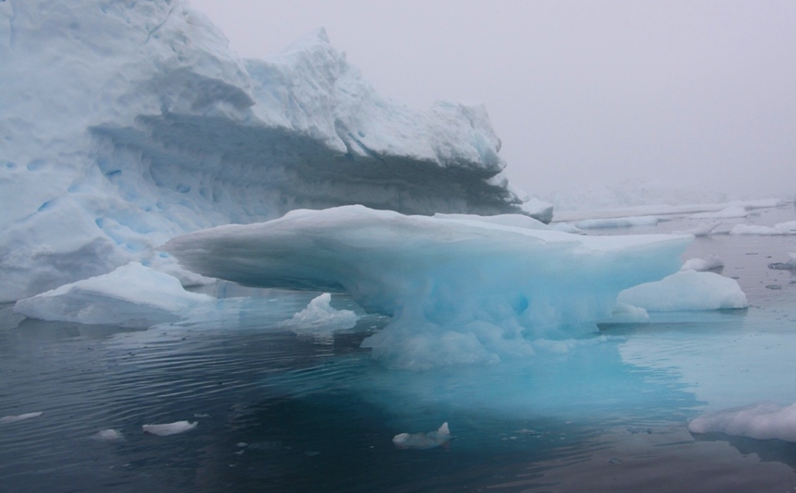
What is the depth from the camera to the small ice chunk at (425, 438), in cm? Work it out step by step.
Edges: (395, 446), (450, 432)
Real size parallel to the image plane ≈ 21.4 cm
Size in pixels = √((450 − 395)² + (446 − 432)²) = 57 px
Focal length ≈ 650 px
Distance = focal length × real size ÷ size in pixels = 650 × 21.4 ÷ 57 = 244.0 cm
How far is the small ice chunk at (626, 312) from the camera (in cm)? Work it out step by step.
Edges: (604, 320), (649, 319)
Real size parallel to the image plane ≈ 37.3 cm
Size in pixels = √((649 − 604)² + (320 − 319)²) = 45 px
Distance = focal length × real size ÷ size in pixels = 650 × 37.3 ÷ 45 = 538.8 cm
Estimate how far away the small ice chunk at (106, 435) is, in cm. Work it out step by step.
Edges: (92, 436), (124, 436)
Real size parallel to the image plane ≈ 13.2 cm
Size in pixels = 124 − 92 = 32 px
Distance = focal length × real size ÷ size in pixels = 650 × 13.2 ÷ 32 = 268.1 cm
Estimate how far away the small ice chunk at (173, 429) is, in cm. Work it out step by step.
Edges: (142, 429), (198, 424)
Real size parallel to the image plane ≈ 23.8 cm
Size in pixels = √((198 − 142)² + (429 − 424)²) = 56 px
Distance = focal length × real size ÷ size in pixels = 650 × 23.8 ÷ 56 = 276.2 cm
